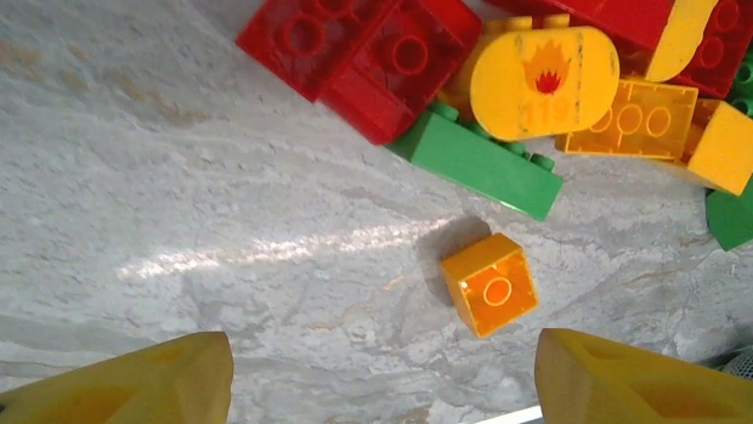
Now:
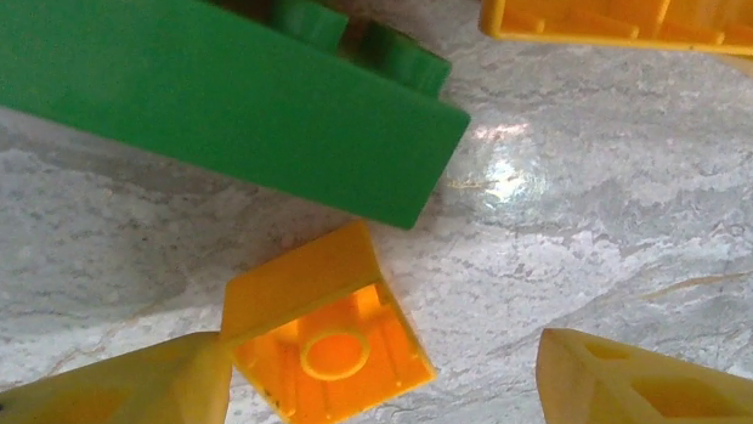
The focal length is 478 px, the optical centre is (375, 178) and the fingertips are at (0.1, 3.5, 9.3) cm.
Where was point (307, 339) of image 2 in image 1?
[486, 283]
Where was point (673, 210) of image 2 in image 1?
[632, 233]
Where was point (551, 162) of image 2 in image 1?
[575, 207]
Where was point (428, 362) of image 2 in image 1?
[536, 296]
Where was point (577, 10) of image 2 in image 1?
[587, 142]
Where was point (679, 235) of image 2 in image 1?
[636, 247]
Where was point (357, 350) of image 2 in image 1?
[506, 290]
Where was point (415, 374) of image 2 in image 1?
[530, 303]
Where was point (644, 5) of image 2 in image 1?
[612, 140]
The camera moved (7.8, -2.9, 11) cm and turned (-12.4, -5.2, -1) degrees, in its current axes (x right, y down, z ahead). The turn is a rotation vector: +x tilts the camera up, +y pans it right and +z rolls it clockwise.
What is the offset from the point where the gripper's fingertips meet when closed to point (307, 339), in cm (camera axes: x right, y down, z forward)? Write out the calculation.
Same point in image 1: (486, 283)
Lens distortion: small
Without the rotation = (486, 283) rotated by (12.4, 5.2, 1) degrees = (529, 181)
Parallax in x = 529 - 307 = 222 px
Pixels from centre = 529 - 375 = 154 px
Depth = (focal length × move right - pixels from centre × move ahead) / parallax = (478 × 7.8 - 154 × 11) / 222 = (3728.4 - 1694) / 222 = 2034.4 / 222 = 9.2 cm
Right of the camera = (x - centre x) × depth / focal length = (307 - 375) × 9.2 / 478 = -1.3 cm
Down from the camera = (y - centre y) × depth / focal length = (339 - 178) × 9.2 / 478 = 3.1 cm
From the fingertips = (right, down, depth) - fingertips = (-1.3, 3.1, 9.2) - (0.1, 3.5, 9.3) = (-1.4, -0.4, -0.1) cm
Between the fingers? yes
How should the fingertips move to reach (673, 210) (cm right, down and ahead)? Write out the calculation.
Same point in image 1: (632, 233)
Lens distortion: small
Without the rotation = (632, 233) rotated by (12.4, 5.2, 1) degrees = (690, 134)
Parallax in y = 134 - 210 = -76 px
Pixels from centre = 134 - 178 = -44 px
Depth = (focal length × move down - pixels from centre × move ahead) / parallax = (478 × (-2.9) - (-44) × 11) / (-76) = (-1386.2 - (-484)) / (-76) = -902.2 / (-76) = 11.9 cm
Right of the camera = (x - centre x) × depth / focal length = (673 - 375) × 11.9 / 478 = 7.4 cm
Down from the camera = (y - centre y) × depth / focal length = (210 - 178) × 11.9 / 478 = 0.8 cm
From the fingertips = (right, down, depth) - fingertips = (7.4, 0.8, 11.9) - (0.1, 3.5, 9.3) = (7.3, -2.7, 2.6) cm
Between the fingers? no
